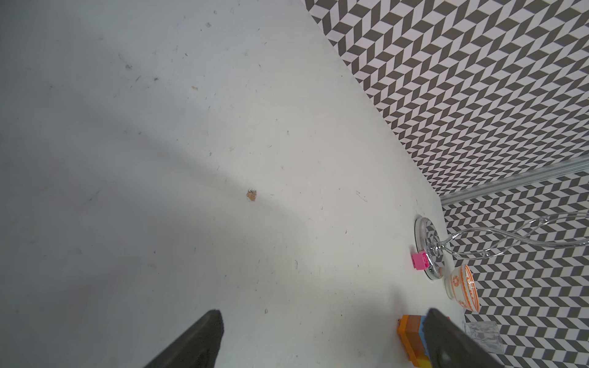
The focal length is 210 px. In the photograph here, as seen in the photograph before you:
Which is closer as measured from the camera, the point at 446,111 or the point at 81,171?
the point at 81,171

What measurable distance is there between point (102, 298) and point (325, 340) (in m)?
0.18

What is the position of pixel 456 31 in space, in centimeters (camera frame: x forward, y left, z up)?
(40.3, -28.0, 30.7)

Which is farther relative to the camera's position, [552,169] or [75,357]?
[552,169]

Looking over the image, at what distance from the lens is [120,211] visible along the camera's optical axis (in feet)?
0.40

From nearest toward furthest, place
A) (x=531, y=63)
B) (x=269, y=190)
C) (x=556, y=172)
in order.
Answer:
(x=269, y=190)
(x=531, y=63)
(x=556, y=172)

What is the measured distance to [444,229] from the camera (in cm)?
75.5

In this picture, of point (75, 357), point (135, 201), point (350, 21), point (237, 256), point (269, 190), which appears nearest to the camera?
point (75, 357)

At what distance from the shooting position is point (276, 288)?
7.34 inches

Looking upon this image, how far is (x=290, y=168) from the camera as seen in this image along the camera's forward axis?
24.1 cm

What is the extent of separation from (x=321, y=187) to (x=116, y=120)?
203 mm

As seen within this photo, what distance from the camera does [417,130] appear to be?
1.966ft

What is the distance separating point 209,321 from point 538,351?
929mm

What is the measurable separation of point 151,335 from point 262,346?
7.8 cm

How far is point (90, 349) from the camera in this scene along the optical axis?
10.1cm

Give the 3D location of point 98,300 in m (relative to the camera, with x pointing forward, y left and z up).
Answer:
(0.107, 0.113, -0.050)

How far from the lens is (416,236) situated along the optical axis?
49.6 centimetres

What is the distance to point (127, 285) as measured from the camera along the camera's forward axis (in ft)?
0.38

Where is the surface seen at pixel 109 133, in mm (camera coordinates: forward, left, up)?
(129, 127, 38)

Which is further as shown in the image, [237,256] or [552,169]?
[552,169]

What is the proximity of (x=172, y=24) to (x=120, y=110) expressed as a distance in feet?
0.32

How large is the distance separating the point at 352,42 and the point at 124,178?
46.4 cm

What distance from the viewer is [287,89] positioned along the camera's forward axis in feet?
0.91
